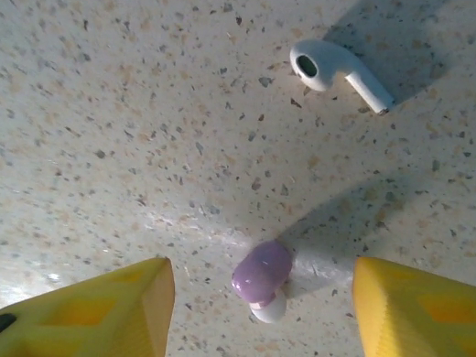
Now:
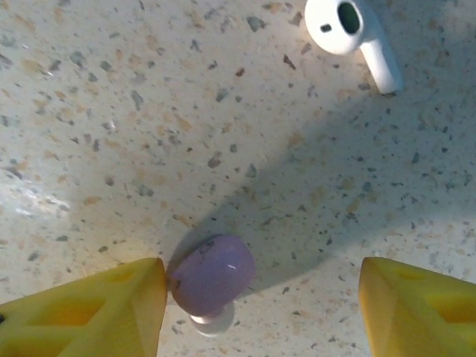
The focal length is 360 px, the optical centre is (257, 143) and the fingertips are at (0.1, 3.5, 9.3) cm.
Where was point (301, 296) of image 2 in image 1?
[350, 299]
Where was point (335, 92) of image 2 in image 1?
[339, 119]
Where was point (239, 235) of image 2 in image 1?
[285, 242]
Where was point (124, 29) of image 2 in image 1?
[186, 104]
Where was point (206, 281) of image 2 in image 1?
[255, 276]
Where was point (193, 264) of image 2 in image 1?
[247, 263]
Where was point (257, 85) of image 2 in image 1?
[275, 125]
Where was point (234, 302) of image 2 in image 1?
[292, 300]
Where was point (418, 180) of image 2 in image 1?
[445, 187]
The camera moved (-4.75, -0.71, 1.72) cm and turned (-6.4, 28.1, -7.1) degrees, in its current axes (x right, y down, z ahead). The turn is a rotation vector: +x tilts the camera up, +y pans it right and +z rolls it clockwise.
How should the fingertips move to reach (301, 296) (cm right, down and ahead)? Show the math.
Match in image 1: (350, 299)
Lens distortion: small
With the camera's turn undone = (350, 299) rotated by (6.4, -28.1, 7.1) degrees = (153, 253)
Disparity in x = 153 − 301 = -148 px
Pixels from centre = 153 − 257 = -104 px
Depth = (focal length × move right − pixels from centre × move ahead) / disparity = (360 × (-4.75) − (-104) × 1.72) / (-148) = (-1710 − (-178.88)) / (-148) = -1531.12 / (-148) = 10.3 cm
Right of the camera = (x − centre x) × depth / focal length = (301 − 257) × 10.3 / 360 = 1.3 cm
Down from the camera = (y − centre y) × depth / focal length = (296 − 143) × 10.3 / 360 = 4.4 cm
Offset = (right, down, depth) − fingertips = (1.3, 4.4, 10.3) − (0.1, 3.5, 9.3) = (1.2, 0.9, 1.0) cm
Between the fingers? maybe
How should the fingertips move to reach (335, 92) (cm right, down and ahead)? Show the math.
Match in image 1: (339, 119)
Lens distortion: small
With the camera's turn undone = (339, 119) rotated by (6.4, -28.1, 7.1) degrees = (164, 76)
Disparity in x = 164 − 335 = -171 px
Pixels from centre = 164 − 257 = -93 px
Depth = (focal length × move right − pixels from centre × move ahead) / disparity = (360 × (-4.75) − (-93) × 1.72) / (-171) = (-1710 − (-159.96)) / (-171) = -1550.04 / (-171) = 9.1 cm
Right of the camera = (x − centre x) × depth / focal length = (335 − 257) × 9.1 / 360 = 2.0 cm
Down from the camera = (y − centre y) × depth / focal length = (92 − 143) × 9.1 / 360 = -1.3 cm
Offset = (right, down, depth) − fingertips = (2.0, -1.3, 9.1) − (0.1, 3.5, 9.3) = (1.9, -4.8, -0.2) cm
Between the fingers? no
